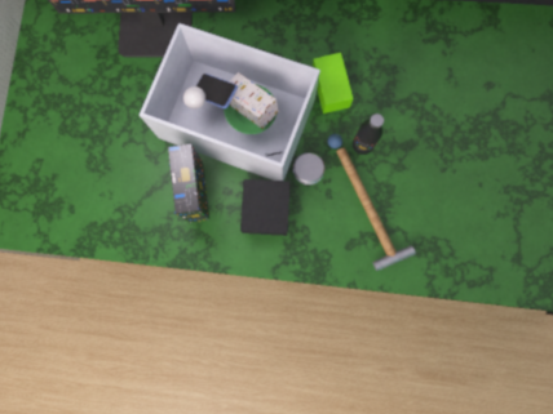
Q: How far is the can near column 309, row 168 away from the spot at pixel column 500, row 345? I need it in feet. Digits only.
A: 4.2
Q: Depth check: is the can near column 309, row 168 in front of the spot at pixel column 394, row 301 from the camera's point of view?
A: yes
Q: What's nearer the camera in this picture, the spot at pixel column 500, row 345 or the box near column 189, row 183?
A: box near column 189, row 183
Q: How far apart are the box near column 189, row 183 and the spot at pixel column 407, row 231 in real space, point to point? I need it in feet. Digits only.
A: 2.0
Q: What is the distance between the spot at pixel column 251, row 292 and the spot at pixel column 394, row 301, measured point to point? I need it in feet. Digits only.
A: 1.9
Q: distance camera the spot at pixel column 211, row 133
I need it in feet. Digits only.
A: 5.1
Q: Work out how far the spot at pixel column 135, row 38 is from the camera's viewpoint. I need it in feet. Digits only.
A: 5.2
